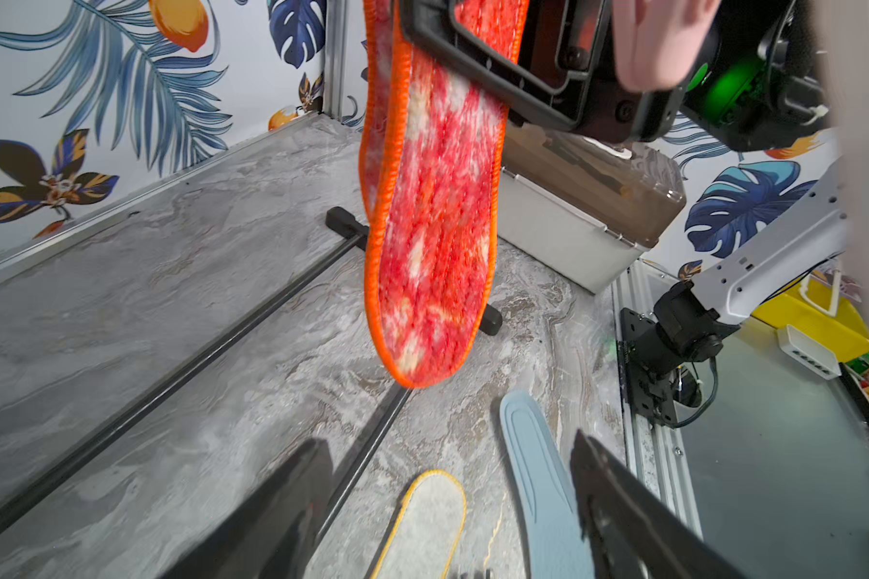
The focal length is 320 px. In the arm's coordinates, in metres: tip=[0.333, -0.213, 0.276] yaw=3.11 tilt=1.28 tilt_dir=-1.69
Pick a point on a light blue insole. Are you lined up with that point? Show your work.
Light blue insole: at (558, 549)
Going straight down, the gripper lands at: (361, 569)
Offset right in the image ≈ 0.191 m
Offset up in the image ≈ 0.019 m
Image right, in the arm's axes = (cos(yaw), sin(yaw)) = (cos(3.11), sin(3.11)) = (-1.000, 0.032)
Image up, in the arm's axes = (-sin(yaw), cos(yaw)) = (-0.032, -1.000)
Move = offset right × image right + offset up × image up = 0.191 × (-1.000, 0.032) + 0.019 × (-0.032, -1.000) = (-0.192, -0.013) m
Goal = tip + move = (0.333, -0.213) + (-0.192, -0.013) = (0.141, -0.226) m
Distance to move = √((-0.192)² + (-0.013)²) = 0.192 m
Lined up (within 0.02 m)? 0.192 ≥ 0.02, so no
